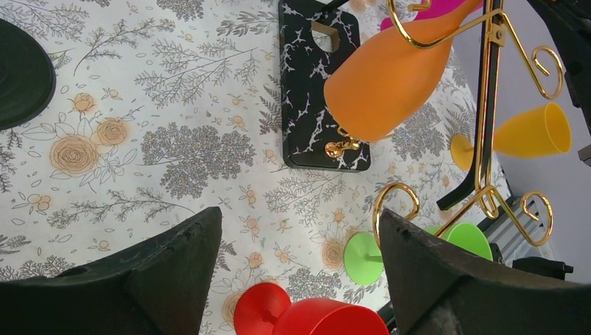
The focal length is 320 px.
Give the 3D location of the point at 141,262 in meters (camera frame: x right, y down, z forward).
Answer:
(-0.040, 0.025, 0.083)

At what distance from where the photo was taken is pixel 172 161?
36.0 cm

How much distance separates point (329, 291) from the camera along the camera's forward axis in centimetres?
42.4

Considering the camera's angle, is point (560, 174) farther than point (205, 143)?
Yes

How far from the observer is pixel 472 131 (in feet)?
2.187

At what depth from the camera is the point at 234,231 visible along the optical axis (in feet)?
1.240

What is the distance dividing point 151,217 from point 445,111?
1.861ft

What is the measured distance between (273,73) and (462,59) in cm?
48.9

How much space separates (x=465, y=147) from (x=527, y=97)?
0.197 m

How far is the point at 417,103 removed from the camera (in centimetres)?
26.9

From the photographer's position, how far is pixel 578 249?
0.689 metres

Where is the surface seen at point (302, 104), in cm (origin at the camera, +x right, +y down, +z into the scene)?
(1.0, -8.7, 44.0)

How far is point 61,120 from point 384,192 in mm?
426

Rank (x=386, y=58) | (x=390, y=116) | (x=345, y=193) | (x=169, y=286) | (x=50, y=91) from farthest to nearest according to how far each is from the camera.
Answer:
1. (x=345, y=193)
2. (x=50, y=91)
3. (x=390, y=116)
4. (x=386, y=58)
5. (x=169, y=286)

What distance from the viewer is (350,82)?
0.906 feet

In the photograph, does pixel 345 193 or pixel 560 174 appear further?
pixel 560 174

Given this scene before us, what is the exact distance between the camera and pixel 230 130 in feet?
1.315
